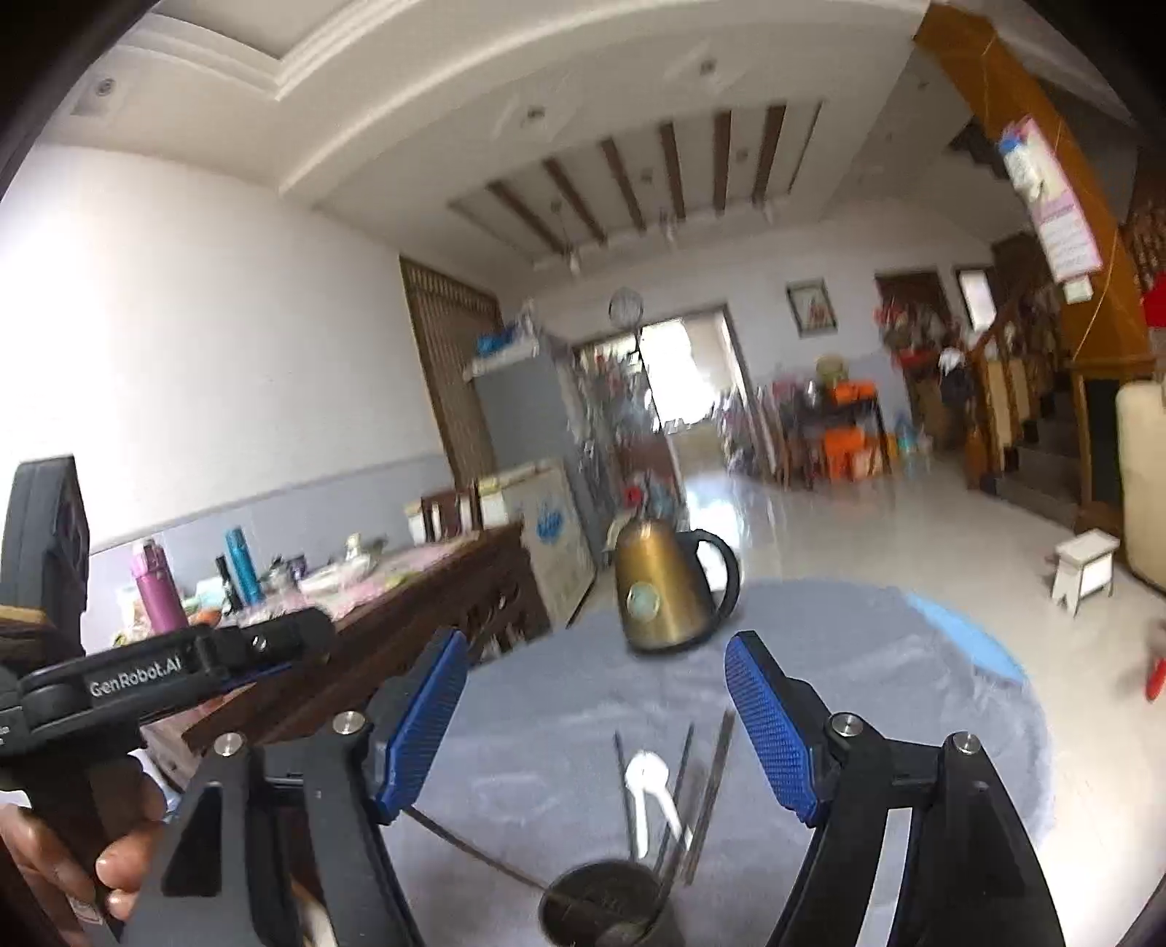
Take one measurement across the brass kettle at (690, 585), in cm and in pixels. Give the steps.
True span ≈ 19.3 cm
Opposite edges: (616, 585), (740, 585)
Apparent span = 740 − 616 = 124 px
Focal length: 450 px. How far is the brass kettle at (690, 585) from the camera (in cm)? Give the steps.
Distance from the camera = focal length × true span ÷ apparent span = 450 × 19.3 ÷ 124 = 70.0 cm
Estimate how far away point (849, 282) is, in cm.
373.8
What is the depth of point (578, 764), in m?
0.450
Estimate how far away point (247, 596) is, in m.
0.970
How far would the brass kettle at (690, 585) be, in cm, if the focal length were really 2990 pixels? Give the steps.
Distance from the camera = focal length × true span ÷ apparent span = 2990 × 19.3 ÷ 124 = 465.4 cm
